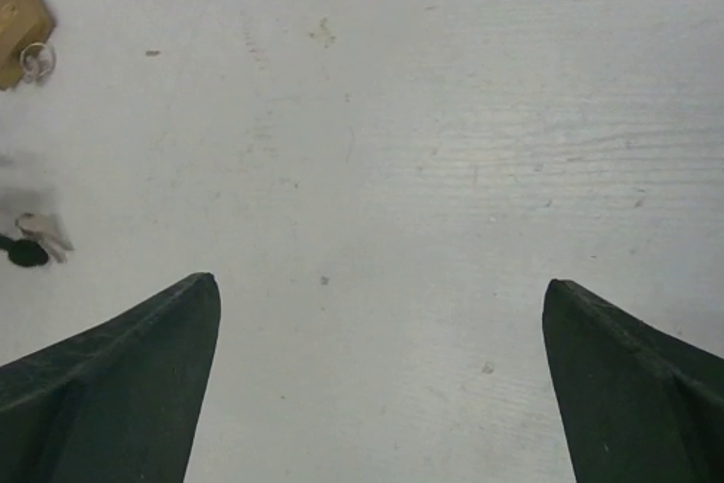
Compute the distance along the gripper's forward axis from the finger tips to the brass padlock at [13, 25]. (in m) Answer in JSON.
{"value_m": 0.292}
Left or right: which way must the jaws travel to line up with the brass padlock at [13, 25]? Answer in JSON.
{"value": "left"}
